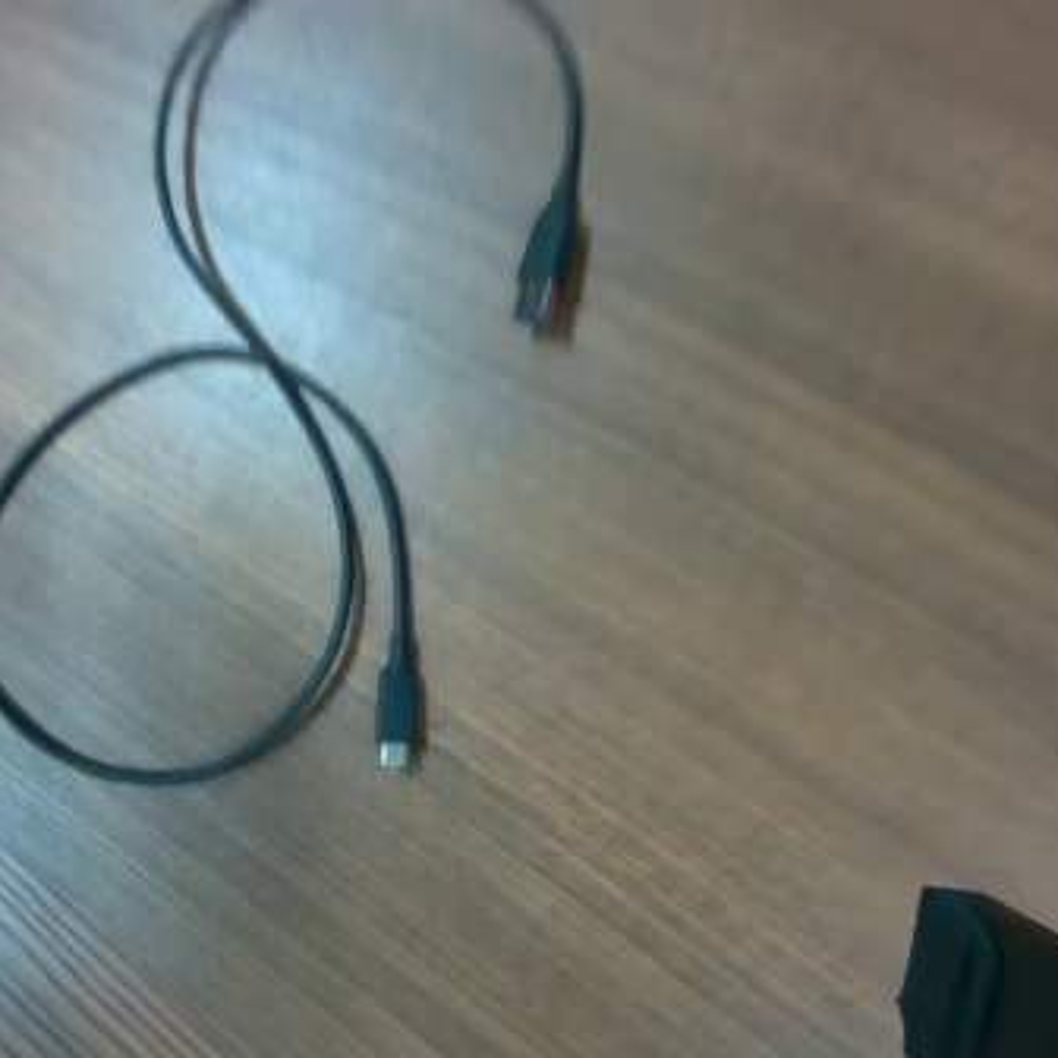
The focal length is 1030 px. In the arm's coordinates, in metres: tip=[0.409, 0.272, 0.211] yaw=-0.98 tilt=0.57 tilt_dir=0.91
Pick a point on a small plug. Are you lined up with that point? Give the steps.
Small plug: pixel (552, 240)
Spot straight below the gripper: (586, 758)
Offset right in the image ≈ -0.009 m
Offset up in the image ≈ 0.160 m
Image right, in the arm's axes = (cos(yaw), sin(yaw)) = (cos(-0.98), sin(-0.98)) = (0.557, -0.830)
Image up, in the arm's axes = (-sin(yaw), cos(yaw)) = (0.830, 0.557)
Move = offset right × image right + offset up × image up = -0.009 × (0.557, -0.830) + 0.160 × (0.830, 0.557) = (0.128, 0.097) m
Goal = tip + move = (0.409, 0.272) + (0.128, 0.097) = (0.537, 0.369) m
Distance to move = √(0.128² + 0.097²) = 0.161 m
Lined up (within 0.02 m)? 0.161 ≥ 0.02, so no
